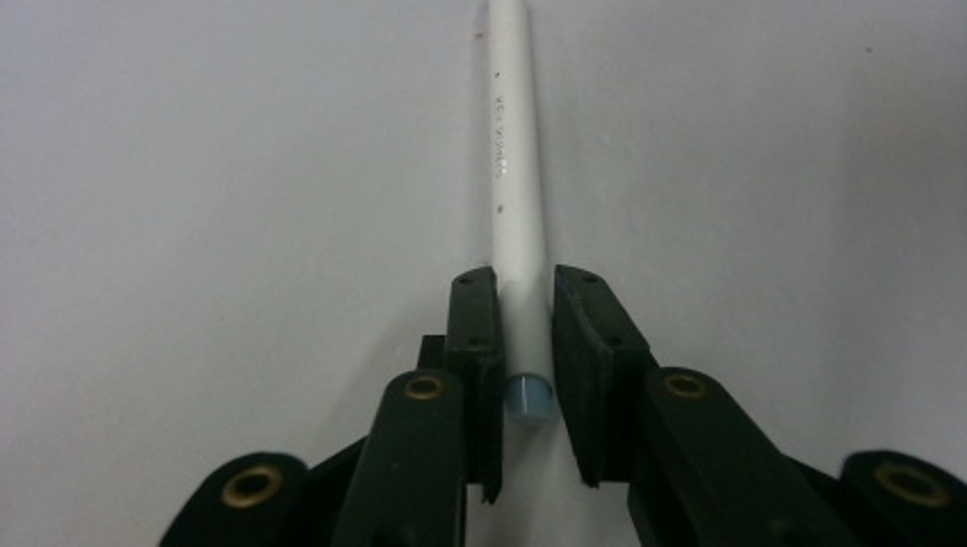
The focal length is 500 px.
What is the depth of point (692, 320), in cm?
12.2
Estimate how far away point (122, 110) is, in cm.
15.5
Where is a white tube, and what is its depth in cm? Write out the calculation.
Position in the image: (518, 210)
Endpoints: (494, 213), (542, 209)
Span in the image = √((542 - 494)² + (213 - 209)²) = 48 px
Physical span ≈ 1.0 cm
Distance = focal length · physical span / span in the image = 500 · 1.0 / 48 = 10.4 cm
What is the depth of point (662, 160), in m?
0.146
